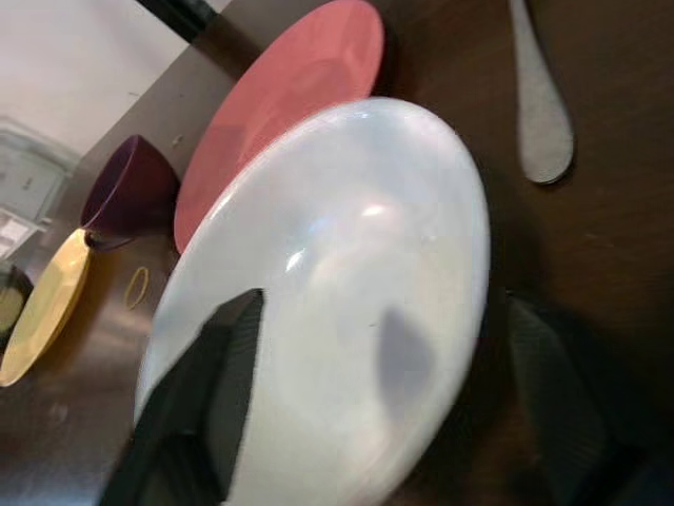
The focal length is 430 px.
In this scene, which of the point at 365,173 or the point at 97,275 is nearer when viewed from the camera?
the point at 365,173

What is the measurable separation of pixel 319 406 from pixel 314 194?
0.10m

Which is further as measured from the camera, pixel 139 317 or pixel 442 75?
pixel 139 317

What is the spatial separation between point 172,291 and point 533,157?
0.18 meters

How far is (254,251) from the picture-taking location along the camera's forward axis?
0.23 metres

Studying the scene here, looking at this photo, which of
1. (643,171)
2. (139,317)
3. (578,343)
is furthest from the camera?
(139,317)

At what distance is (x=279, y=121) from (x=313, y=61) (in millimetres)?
50

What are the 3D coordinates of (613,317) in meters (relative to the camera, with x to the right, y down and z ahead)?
(0.077, 0.019, 0.118)

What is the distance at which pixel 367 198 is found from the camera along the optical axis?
0.629 ft

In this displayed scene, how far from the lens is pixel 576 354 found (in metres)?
0.08

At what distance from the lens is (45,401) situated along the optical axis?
41.3 cm

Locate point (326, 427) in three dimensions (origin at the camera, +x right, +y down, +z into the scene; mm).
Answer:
(-4, 69, 164)

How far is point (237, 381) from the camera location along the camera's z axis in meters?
0.09

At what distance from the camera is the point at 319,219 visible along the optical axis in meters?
0.21

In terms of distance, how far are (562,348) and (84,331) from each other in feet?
1.51

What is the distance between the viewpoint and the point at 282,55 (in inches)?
13.38

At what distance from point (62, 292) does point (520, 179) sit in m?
0.54

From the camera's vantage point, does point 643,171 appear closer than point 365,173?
Yes

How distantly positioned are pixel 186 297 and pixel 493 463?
162mm

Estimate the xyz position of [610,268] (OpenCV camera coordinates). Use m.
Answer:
(0.080, 0.006, 0.124)

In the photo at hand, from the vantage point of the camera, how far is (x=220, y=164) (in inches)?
13.70

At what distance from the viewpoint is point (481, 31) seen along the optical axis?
0.680 ft

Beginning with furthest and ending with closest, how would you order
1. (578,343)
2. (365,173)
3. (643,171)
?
(365,173)
(643,171)
(578,343)
